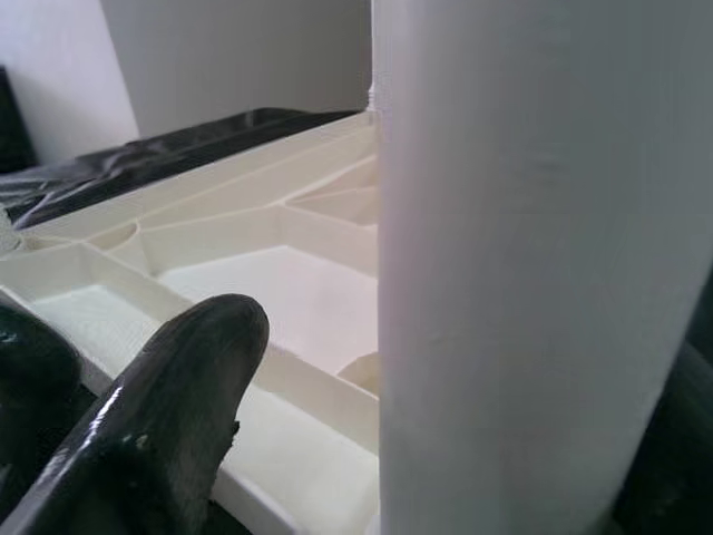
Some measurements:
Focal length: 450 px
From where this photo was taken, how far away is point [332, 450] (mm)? 131 mm.
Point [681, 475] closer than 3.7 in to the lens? Yep.
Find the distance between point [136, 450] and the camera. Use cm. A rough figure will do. 6 cm.
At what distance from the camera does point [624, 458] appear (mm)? 60 mm.
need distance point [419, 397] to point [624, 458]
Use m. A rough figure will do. 0.03 m.
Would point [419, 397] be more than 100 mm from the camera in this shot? Nope.
